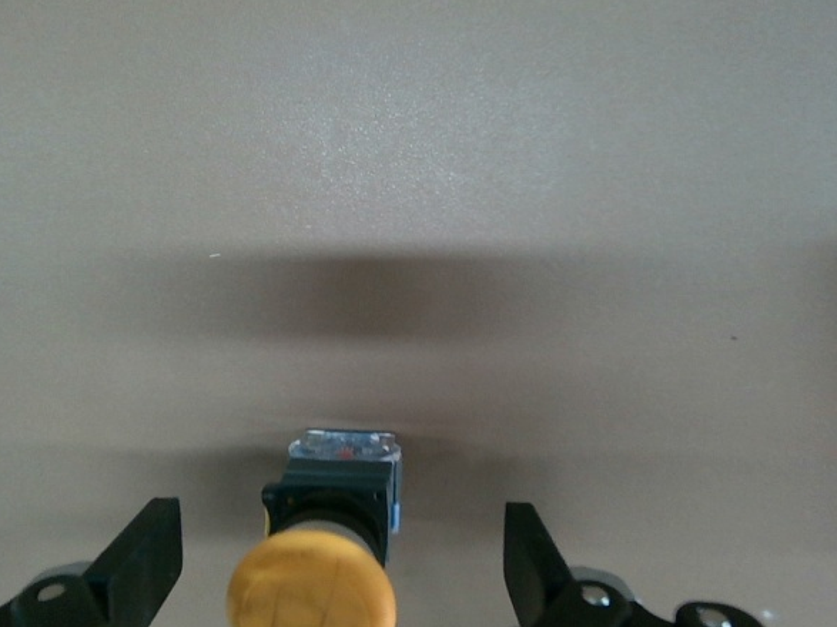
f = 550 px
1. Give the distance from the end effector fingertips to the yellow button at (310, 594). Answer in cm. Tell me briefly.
The yellow button at (310, 594) lies roughly 4.4cm from the fingertips.
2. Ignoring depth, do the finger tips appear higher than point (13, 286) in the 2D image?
No.
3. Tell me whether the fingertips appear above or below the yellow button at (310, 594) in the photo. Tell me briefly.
In the photo, the fingertips are above the yellow button at (310, 594).
